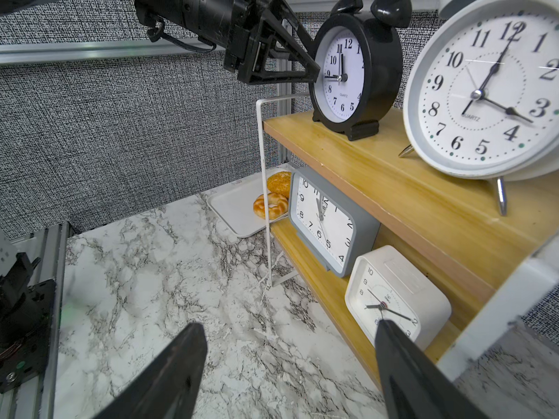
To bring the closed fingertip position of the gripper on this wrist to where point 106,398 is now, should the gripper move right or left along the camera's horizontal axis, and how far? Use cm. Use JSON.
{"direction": "left", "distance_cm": 27.2}

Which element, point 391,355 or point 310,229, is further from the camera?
point 310,229

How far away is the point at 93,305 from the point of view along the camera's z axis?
50.8cm

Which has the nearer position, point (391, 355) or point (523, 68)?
point (391, 355)

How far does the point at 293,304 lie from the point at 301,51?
41.5cm

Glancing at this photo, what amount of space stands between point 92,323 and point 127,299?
6.4 centimetres

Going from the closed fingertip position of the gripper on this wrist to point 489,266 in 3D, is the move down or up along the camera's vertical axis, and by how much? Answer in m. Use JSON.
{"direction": "up", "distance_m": 0.019}

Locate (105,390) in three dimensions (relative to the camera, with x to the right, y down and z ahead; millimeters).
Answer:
(-272, 267, 391)

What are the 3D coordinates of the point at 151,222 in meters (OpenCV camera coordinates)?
(-0.372, 0.034, 0.708)

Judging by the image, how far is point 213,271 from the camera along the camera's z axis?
0.56 meters

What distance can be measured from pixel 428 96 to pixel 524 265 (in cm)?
13.6

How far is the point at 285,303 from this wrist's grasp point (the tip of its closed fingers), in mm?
414

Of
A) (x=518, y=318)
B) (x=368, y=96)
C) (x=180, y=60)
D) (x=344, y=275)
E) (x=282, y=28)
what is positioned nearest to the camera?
(x=518, y=318)

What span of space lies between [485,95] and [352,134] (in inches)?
4.65

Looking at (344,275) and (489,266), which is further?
(344,275)

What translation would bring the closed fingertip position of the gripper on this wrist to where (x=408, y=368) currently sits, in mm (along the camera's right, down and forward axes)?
(34, -3, -26)

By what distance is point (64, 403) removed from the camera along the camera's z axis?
38.1 cm

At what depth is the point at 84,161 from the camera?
2.175 feet

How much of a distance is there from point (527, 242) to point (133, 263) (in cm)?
68.4

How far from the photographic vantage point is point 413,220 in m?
0.16

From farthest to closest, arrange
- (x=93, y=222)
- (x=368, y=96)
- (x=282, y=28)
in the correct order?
(x=93, y=222) > (x=282, y=28) > (x=368, y=96)

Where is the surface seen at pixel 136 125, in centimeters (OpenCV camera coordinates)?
(-40.4, -22.4, 68.4)

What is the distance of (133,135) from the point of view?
0.69 meters

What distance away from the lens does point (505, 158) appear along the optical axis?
5.67 inches

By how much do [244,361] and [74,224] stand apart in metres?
0.66

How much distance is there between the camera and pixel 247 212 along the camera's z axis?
0.72 metres

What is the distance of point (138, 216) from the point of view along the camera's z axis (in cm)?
72.8
